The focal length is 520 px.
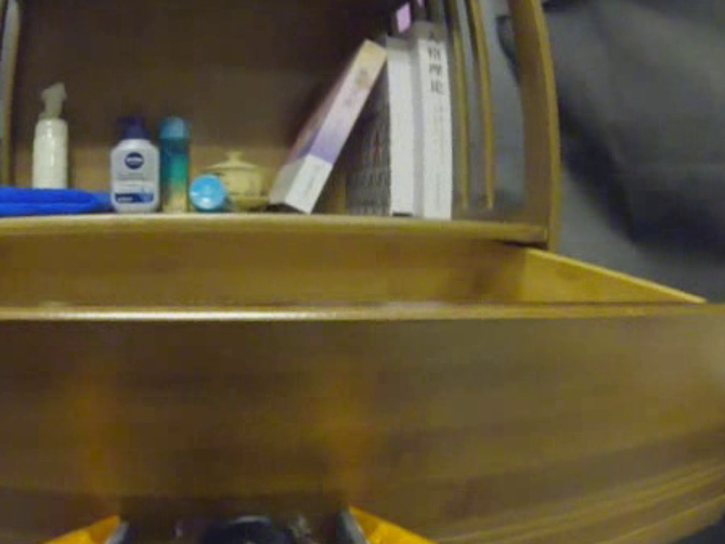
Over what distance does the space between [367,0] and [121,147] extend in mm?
424

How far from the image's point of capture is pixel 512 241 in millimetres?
416

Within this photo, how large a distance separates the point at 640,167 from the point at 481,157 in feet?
1.82

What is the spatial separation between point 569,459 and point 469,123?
0.48 meters

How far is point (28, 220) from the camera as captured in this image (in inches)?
11.64

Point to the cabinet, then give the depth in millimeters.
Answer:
(213, 49), 632 millimeters

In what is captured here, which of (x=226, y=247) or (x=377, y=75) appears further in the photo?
(x=377, y=75)

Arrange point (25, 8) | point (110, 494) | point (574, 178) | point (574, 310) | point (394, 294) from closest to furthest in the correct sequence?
1. point (110, 494)
2. point (574, 310)
3. point (394, 294)
4. point (25, 8)
5. point (574, 178)

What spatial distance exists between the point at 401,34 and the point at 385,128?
146 mm

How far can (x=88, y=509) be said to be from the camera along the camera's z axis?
0.11 metres

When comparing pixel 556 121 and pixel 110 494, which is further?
pixel 556 121

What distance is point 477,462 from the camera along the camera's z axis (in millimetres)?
140

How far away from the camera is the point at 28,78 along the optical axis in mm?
545

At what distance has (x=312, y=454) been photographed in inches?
4.87

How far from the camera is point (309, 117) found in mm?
670

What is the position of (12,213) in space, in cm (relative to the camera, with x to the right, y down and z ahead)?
(-34.9, -7.7, 44.0)

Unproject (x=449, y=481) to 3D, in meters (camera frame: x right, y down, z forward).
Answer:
(0.028, 0.068, 0.138)

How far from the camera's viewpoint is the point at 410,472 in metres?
0.13
